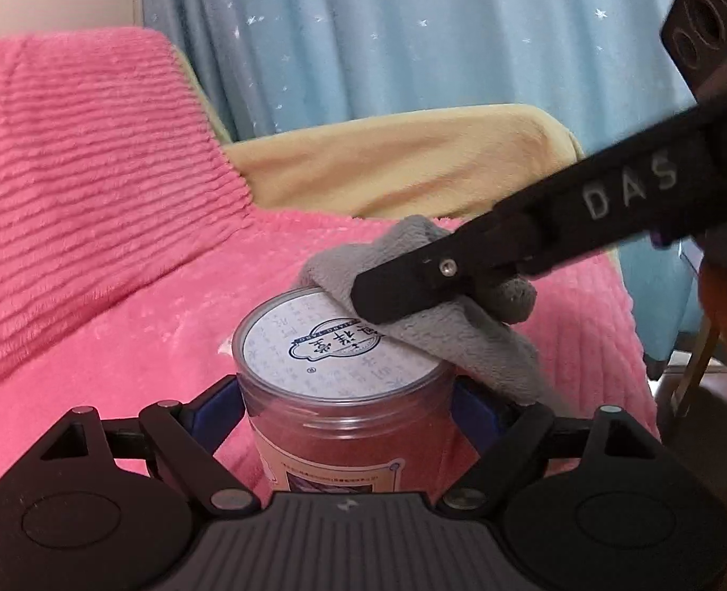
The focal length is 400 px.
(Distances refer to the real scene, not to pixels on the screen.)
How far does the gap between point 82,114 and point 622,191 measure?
581mm

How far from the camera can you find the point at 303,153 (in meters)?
0.599

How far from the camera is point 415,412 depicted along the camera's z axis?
105 millimetres

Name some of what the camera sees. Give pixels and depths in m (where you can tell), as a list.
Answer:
- yellow-tan armrest (402, 158): 0.550 m
- pink ribbed blanket (84, 242): 0.378 m
- clear round plastic container (344, 412)
- grey cloth (473, 340): 0.111 m

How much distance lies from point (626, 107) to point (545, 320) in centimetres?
50.3

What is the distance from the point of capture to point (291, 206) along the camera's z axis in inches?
26.05

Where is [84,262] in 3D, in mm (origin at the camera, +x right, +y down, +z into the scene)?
(-325, -38, 375)

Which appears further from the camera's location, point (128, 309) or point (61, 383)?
point (128, 309)

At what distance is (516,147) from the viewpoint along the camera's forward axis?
1.565ft

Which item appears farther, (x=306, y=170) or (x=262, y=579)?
(x=306, y=170)

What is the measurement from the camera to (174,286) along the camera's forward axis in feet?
1.439

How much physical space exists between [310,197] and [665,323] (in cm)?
74.8

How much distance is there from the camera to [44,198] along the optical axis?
1.079 feet

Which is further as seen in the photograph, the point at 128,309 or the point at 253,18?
the point at 253,18

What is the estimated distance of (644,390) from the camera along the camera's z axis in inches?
8.54

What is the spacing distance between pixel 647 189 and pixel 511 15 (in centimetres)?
63.3

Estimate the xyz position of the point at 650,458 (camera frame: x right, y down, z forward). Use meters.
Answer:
(0.065, 0.037, 0.066)

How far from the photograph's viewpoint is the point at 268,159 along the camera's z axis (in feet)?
2.059
